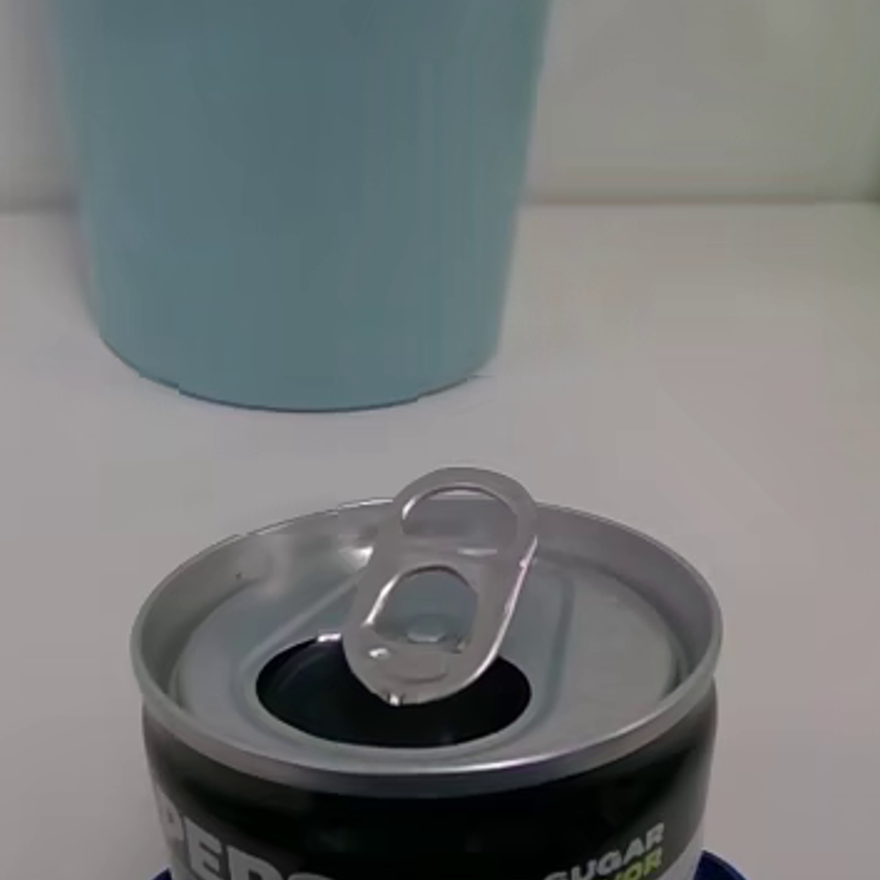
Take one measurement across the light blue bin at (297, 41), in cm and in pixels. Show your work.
True span ≈ 13.9 cm
Opposite edges: (58, 75), (538, 75)
Span in the image = 538 - 58 = 480 px
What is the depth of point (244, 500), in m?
0.27
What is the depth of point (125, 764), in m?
0.19
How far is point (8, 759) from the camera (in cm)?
19.0
